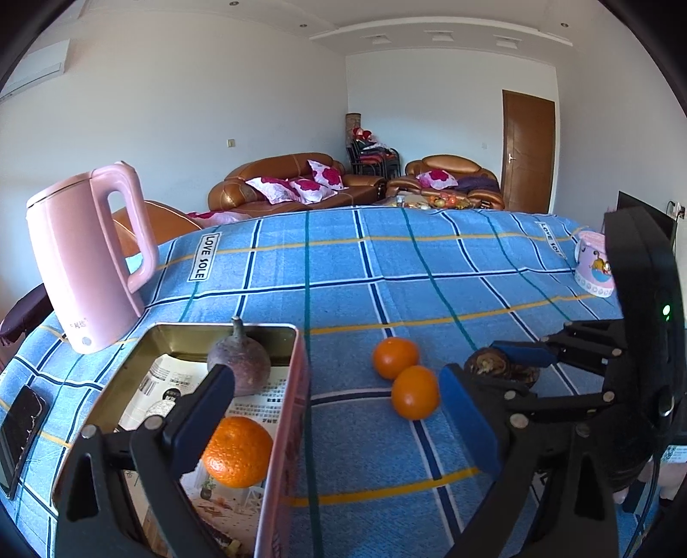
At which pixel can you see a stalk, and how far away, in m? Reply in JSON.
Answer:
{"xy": [238, 330], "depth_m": 0.181}

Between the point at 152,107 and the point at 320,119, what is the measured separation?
97.16 inches

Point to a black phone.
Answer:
[19, 429]

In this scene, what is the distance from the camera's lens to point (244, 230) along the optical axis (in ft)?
1.258

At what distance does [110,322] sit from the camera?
0.236m

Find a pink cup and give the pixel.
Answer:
[595, 268]

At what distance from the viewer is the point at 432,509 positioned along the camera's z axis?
0.107 m

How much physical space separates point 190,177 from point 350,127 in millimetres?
2979

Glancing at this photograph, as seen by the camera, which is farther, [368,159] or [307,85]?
[368,159]

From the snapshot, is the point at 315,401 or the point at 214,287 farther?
the point at 214,287

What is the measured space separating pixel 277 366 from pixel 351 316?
0.095 metres

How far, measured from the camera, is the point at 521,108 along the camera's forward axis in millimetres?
2439

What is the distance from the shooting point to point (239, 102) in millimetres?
2106

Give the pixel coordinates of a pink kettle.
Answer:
(86, 262)

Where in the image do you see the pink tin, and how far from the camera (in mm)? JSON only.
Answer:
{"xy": [286, 412], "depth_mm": 133}

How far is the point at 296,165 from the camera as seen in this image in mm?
2750

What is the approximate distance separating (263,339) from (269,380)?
0.034 meters

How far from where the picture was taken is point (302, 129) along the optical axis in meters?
3.023

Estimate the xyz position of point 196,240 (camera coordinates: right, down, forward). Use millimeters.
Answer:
(-223, -85, 373)

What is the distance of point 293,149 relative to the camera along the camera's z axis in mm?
2980

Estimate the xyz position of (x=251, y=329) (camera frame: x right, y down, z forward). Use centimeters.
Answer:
(-6.6, 2.8, 19.5)

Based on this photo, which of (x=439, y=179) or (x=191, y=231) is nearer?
(x=191, y=231)
